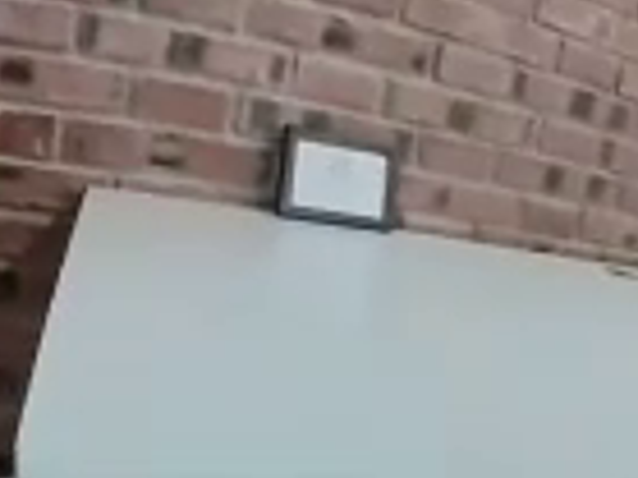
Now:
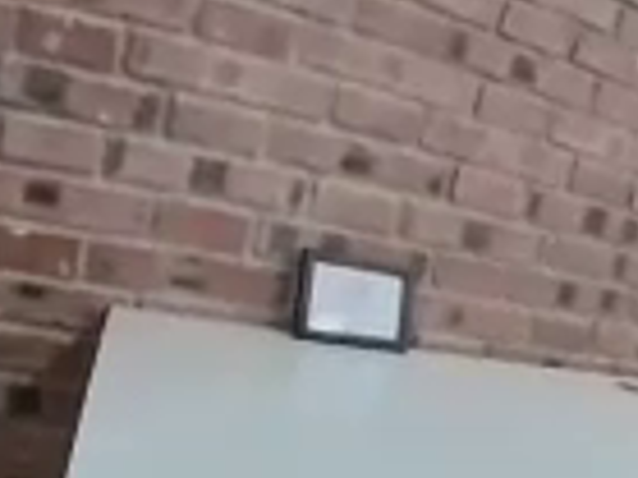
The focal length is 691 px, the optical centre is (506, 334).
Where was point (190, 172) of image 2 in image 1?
[167, 47]
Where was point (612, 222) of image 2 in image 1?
[599, 107]
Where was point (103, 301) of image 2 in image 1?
[79, 181]
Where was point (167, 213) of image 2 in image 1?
[144, 90]
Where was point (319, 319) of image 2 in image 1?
[301, 197]
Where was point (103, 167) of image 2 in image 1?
[77, 43]
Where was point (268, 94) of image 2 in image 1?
out of view
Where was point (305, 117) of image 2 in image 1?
out of view
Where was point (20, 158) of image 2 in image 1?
out of view
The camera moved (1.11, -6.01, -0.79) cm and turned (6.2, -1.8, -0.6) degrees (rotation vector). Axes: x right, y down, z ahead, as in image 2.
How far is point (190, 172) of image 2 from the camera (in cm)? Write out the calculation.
Same point in image 1: (167, 47)
Lens distortion: too large to triangulate
Depth by eye ≈ 75.2 cm
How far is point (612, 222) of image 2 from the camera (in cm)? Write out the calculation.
Same point in image 1: (599, 107)
Lens distortion: too large to triangulate
Depth by eye ≈ 107.0 cm
